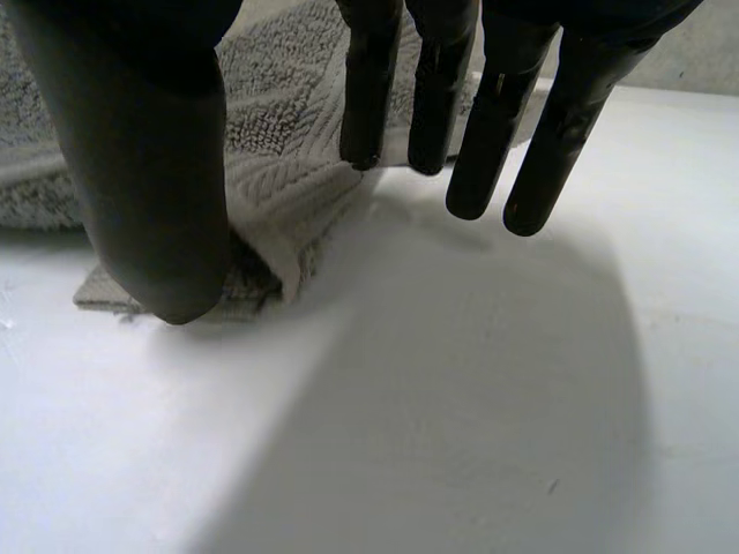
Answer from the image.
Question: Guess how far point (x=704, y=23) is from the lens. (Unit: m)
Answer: 0.502 m.

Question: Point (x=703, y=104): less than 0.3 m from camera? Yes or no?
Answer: No.

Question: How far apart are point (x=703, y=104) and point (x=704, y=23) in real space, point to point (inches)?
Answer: 3.6 in.

